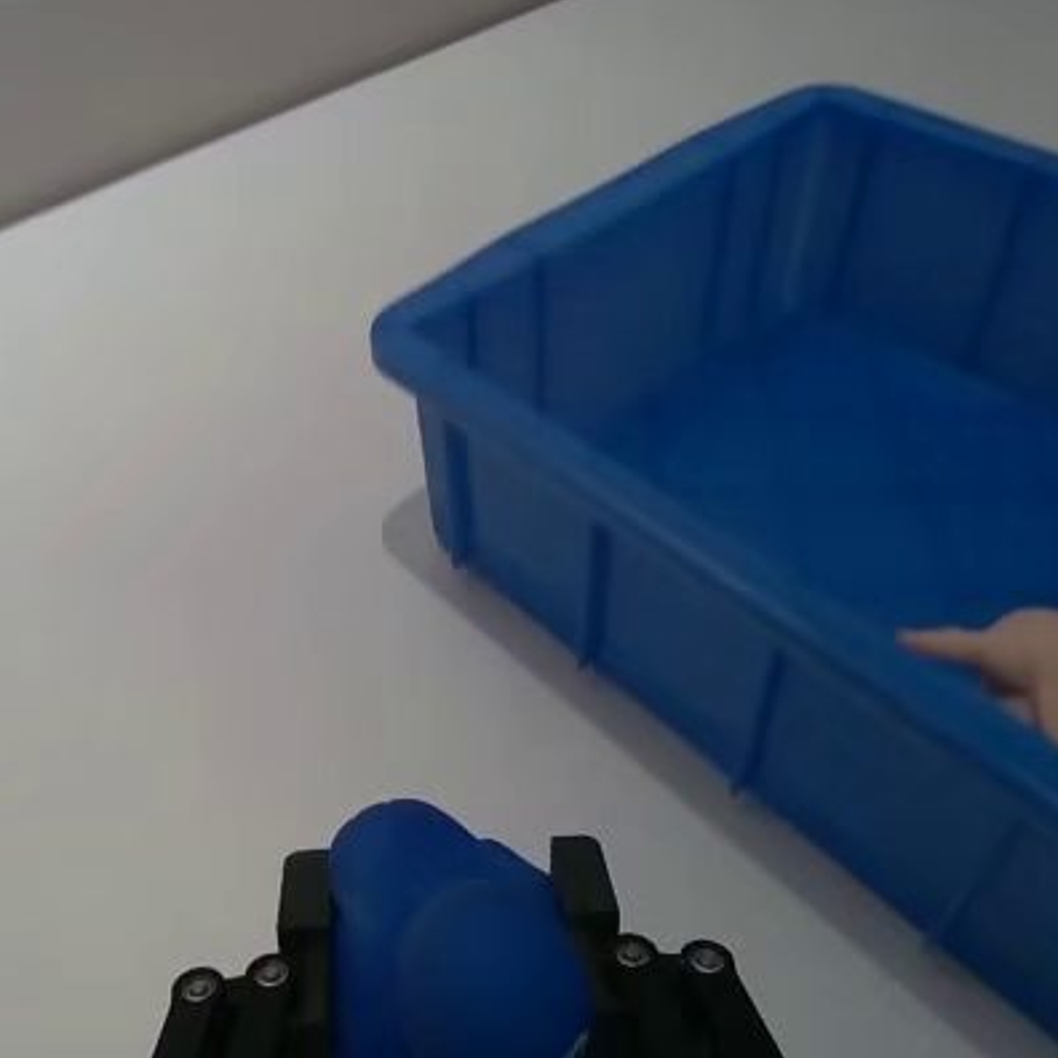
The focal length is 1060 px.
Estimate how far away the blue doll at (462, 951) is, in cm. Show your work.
Real size ~ 3.5 cm
Endpoints: (332, 955), (580, 948)
Apparent size = sqrt((580 - 332)**2 + (955 - 948)**2) = 248 px
Depth = focal length * real size / apparent size = 1060 * 3.5 / 248 = 15.0 cm
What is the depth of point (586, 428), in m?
0.313
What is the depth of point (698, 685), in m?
0.224
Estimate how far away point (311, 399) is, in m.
0.346
